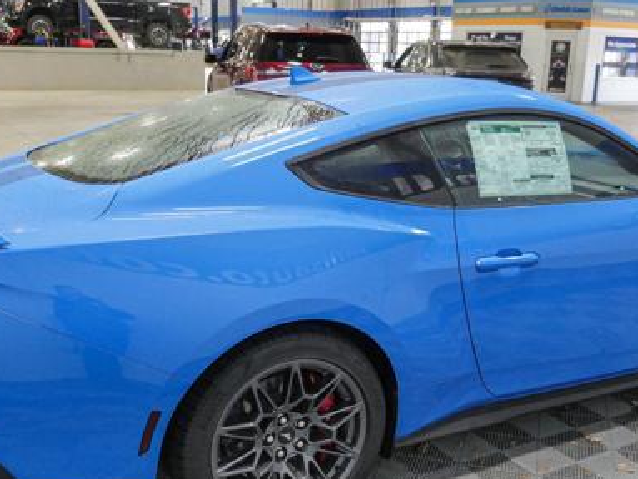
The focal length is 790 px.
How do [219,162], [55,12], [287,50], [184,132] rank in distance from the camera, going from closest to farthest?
[219,162]
[184,132]
[287,50]
[55,12]

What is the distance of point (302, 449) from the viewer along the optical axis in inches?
91.0

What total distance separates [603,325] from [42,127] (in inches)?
403

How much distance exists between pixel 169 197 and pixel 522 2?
24211 mm

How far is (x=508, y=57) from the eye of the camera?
1326 centimetres

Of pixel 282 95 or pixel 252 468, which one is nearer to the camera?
pixel 252 468

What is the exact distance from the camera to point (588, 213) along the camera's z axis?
2.69m

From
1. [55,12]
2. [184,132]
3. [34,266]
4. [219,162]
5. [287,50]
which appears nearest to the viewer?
[34,266]

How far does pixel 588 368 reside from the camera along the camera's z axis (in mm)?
2806

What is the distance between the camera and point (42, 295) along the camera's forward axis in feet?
6.22

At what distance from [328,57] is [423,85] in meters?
8.20

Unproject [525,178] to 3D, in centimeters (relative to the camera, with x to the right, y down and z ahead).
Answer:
(69, -20, 265)

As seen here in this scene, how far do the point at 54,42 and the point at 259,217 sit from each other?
68.7ft

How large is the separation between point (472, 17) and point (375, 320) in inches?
1014

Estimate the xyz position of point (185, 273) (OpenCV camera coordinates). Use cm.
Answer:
(-34, 9, 202)

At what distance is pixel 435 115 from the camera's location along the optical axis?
8.33 ft

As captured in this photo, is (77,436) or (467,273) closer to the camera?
(77,436)

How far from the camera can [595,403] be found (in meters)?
3.33

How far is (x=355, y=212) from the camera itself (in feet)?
7.58

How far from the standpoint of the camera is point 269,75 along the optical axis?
10.3 meters

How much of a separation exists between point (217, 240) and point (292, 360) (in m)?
0.39

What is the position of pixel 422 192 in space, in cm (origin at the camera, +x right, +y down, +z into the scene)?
(32, -14, 244)

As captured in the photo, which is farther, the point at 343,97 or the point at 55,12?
the point at 55,12
